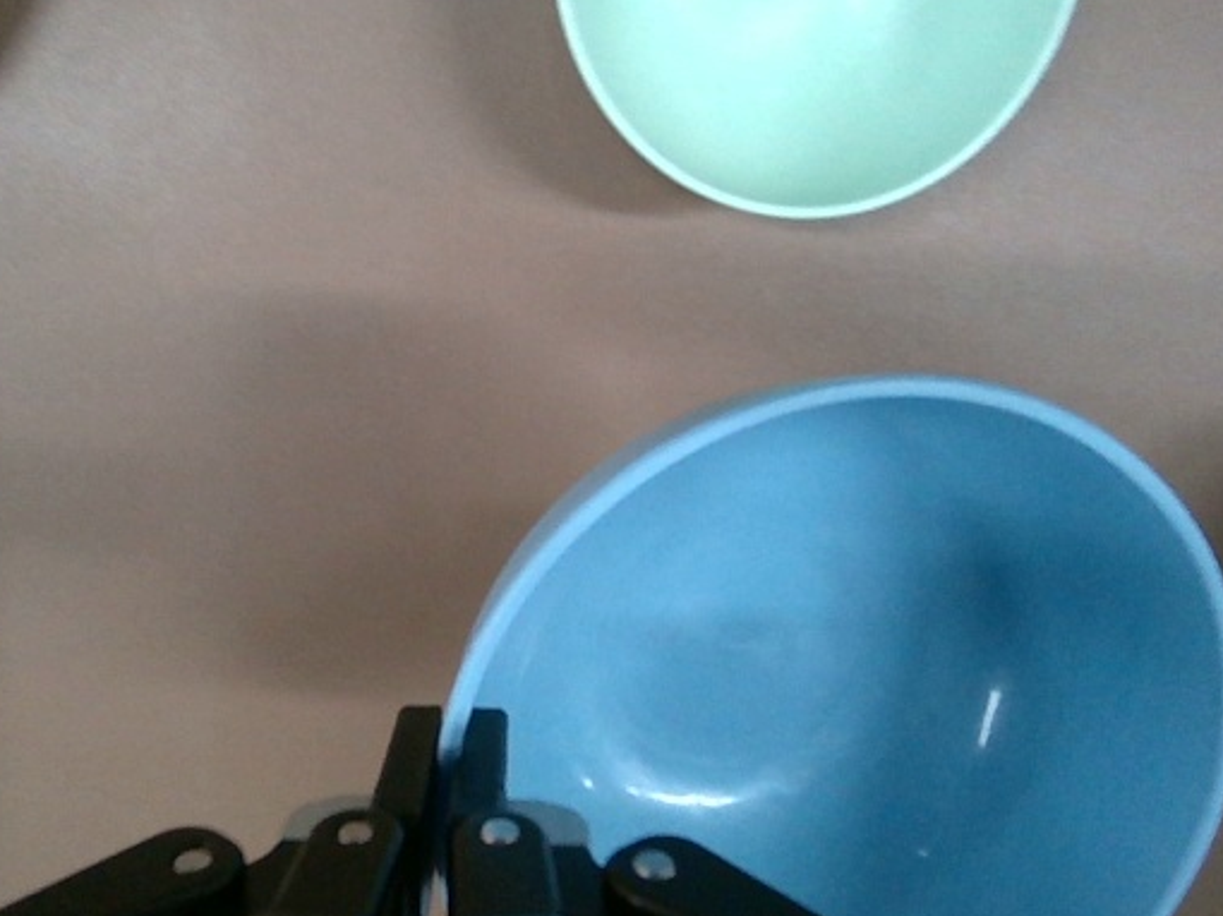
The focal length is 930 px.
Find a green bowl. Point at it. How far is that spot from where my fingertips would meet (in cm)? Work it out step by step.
Where the fingertips would meet: pixel (450, 795), depth ≈ 16.4 cm
Green bowl: pixel (806, 37), depth ≈ 27.9 cm
Ahead = object depth - fingertip depth = 27.9 - 16.4 = 11.5 cm
Right of the fingertips ≈ 10.0 cm
Down from the fingertips ≈ -18.5 cm
Total distance = √(ahead² + right² + down²) = √(11.5² + 10.0² + (-18.5)²) = 24.0 cm
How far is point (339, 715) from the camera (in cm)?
33.7
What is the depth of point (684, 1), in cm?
27.3
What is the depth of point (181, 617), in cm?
32.4
